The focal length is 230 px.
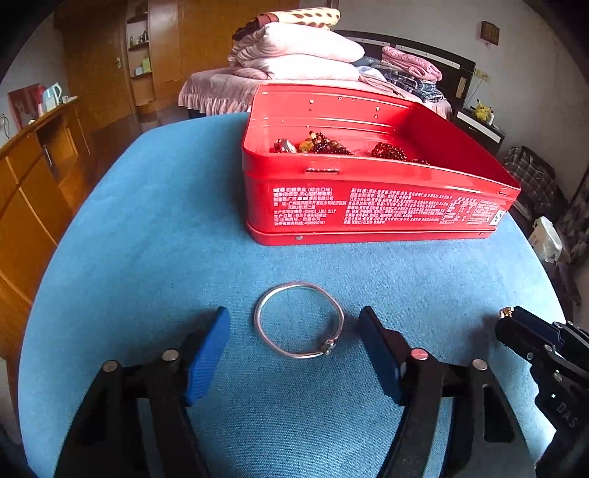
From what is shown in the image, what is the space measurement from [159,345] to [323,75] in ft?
4.163

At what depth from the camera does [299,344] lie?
0.112 metres

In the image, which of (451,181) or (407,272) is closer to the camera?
(451,181)

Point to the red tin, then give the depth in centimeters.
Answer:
[367, 213], 13.6 centimeters

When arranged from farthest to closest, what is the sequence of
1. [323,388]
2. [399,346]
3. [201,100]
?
[201,100]
[323,388]
[399,346]

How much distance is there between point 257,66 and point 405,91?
1.076m

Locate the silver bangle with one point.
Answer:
(298, 321)

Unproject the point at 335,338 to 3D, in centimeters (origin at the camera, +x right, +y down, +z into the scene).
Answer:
(2.2, 4.6, 11.1)

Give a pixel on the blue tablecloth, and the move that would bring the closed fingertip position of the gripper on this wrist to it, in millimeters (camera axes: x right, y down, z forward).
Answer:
[147, 228], offset (-122, -53, 29)

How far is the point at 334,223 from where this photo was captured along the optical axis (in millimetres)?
141

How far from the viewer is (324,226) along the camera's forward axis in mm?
142

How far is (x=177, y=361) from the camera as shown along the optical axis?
66mm

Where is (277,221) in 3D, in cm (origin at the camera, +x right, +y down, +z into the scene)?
(-1.0, -1.8, 13.5)

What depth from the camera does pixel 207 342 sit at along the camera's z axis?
80mm

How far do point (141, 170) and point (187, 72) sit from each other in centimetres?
317.1

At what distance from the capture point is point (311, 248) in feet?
0.503

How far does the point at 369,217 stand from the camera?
0.453ft

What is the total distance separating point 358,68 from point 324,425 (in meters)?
1.797

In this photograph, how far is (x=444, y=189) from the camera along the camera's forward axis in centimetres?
12.2
